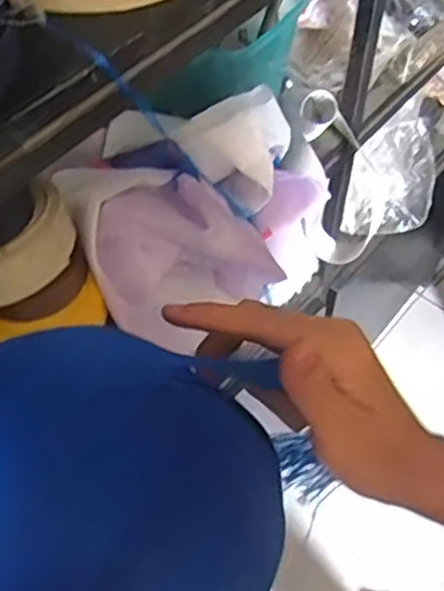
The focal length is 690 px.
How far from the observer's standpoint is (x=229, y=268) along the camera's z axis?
1.775 feet

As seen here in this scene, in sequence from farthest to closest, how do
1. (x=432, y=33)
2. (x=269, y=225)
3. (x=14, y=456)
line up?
(x=432, y=33) > (x=269, y=225) > (x=14, y=456)

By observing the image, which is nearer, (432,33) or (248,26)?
(248,26)

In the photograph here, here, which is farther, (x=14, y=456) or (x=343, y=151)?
(x=343, y=151)

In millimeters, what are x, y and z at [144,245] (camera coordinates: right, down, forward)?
(-58, -38, 516)

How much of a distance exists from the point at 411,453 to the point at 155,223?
0.896 ft

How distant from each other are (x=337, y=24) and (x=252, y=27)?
83mm

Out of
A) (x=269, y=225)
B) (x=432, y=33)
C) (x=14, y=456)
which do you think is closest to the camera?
(x=14, y=456)

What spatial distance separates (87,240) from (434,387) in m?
1.278

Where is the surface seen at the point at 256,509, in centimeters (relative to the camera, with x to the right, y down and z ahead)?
(1.4, 8.7, 28.1)

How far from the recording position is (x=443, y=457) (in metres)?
0.342

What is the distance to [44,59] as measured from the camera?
0.391m

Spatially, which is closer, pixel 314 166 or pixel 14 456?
pixel 14 456

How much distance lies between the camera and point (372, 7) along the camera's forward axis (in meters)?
0.599

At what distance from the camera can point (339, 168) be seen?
770 mm

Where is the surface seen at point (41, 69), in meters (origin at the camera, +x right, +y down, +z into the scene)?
(-0.101, -0.127, 0.390)

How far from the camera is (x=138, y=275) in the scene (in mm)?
520

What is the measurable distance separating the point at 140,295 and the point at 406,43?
40.5cm

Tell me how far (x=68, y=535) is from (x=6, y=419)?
0.047 metres

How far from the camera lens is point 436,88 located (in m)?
0.992

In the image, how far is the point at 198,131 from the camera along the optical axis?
0.590 m

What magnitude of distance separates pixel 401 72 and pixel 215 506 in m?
0.620

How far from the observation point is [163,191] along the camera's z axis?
57.4 centimetres
